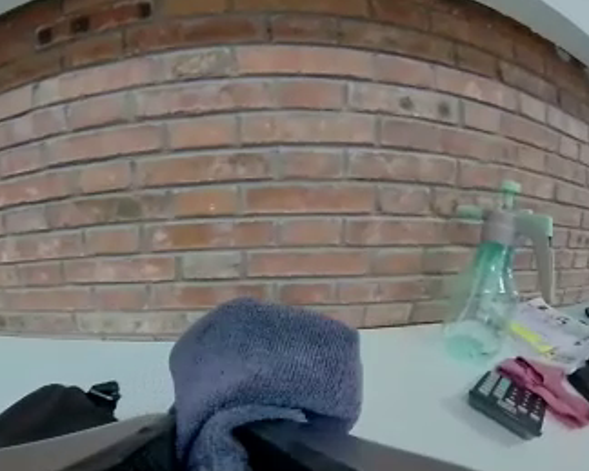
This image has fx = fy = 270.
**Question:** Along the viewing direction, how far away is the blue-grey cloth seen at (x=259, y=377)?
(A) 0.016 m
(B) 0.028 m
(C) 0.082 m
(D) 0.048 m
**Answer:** C

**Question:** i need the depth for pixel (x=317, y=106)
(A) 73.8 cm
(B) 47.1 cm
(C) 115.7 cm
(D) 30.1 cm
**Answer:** B

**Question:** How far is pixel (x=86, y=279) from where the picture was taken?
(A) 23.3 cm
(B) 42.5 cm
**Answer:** B

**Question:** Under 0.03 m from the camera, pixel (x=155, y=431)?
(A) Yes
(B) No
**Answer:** B

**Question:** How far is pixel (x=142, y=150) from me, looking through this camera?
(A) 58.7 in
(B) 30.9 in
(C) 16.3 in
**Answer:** C

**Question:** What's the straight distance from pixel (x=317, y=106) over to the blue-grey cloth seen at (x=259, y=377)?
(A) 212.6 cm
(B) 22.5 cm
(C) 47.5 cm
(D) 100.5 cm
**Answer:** C

